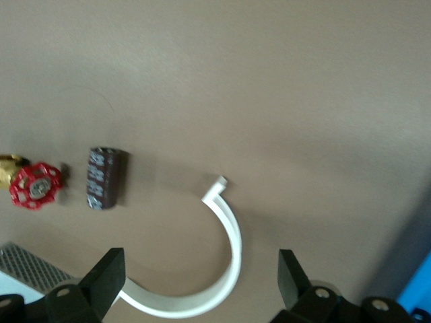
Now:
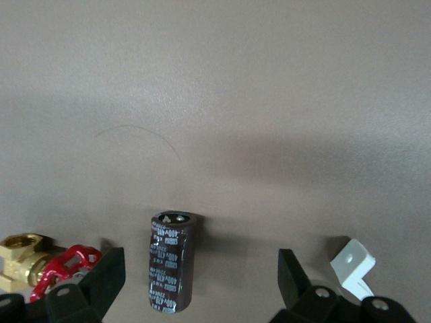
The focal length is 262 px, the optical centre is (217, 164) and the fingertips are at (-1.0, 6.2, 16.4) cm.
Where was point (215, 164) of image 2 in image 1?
[138, 118]
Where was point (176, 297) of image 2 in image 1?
[102, 199]
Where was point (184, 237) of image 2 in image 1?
[109, 162]
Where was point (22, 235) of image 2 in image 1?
[8, 155]
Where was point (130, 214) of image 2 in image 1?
[80, 147]
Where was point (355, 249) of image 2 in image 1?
[218, 179]
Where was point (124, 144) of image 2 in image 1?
[78, 99]
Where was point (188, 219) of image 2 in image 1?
[114, 151]
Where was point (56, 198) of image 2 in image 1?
[32, 131]
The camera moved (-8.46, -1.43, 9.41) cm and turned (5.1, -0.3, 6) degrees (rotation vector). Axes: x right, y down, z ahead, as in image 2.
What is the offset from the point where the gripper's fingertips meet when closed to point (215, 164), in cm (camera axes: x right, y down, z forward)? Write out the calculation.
Same point in image 1: (138, 118)
Lens distortion: small
Without the rotation = (138, 118) rotated by (-5.1, 0.3, -6) degrees = (137, 150)
Parallax in x = 137 - 215 = -78 px
Pixels from centre = 137 - 217 = -80 px
Depth = (focal length · move right - pixels from centre · move ahead) / parallax = (262 · (-8.46) - (-80) · 9.41) / (-78) = (-2216.52 - (-752.8)) / (-78) = -1463.72 / (-78) = 18.8 cm
Right of the camera = (x - centre x) · depth / focal length = (215 - 217) · 18.8 / 262 = -0.1 cm
Down from the camera = (y - centre y) · depth / focal length = (164 - 164) · 18.8 / 262 = 0.0 cm
Offset = (right, down, depth) - fingertips = (-0.1, 0.0, 18.8) - (-1.0, 6.2, 16.4) = (0.9, -6.2, 2.4) cm
Would the fingertips close on that exact spot? no
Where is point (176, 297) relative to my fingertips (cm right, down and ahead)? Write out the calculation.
Same point in image 1: (102, 199)
Lens distortion: small
Without the rotation = (102, 199) rotated by (-5.1, 0.3, -6) degrees = (107, 235)
Parallax in x = 107 - 176 = -69 px
Pixels from centre = 107 - 217 = -110 px
Depth = (focal length · move right - pixels from centre · move ahead) / parallax = (262 · (-8.46) - (-110) · 9.41) / (-69) = (-2216.52 - (-1035.1)) / (-69) = -1181.42 / (-69) = 17.1 cm
Right of the camera = (x - centre x) · depth / focal length = (176 - 217) · 17.1 / 262 = -2.7 cm
Down from the camera = (y - centre y) · depth / focal length = (297 - 164) · 17.1 / 262 = 8.7 cm
Offset = (right, down, depth) - fingertips = (-2.7, 8.7, 17.1) - (-1.0, 6.2, 16.4) = (-1.7, 2.5, 0.7) cm
Would the fingertips close on that exact spot? no
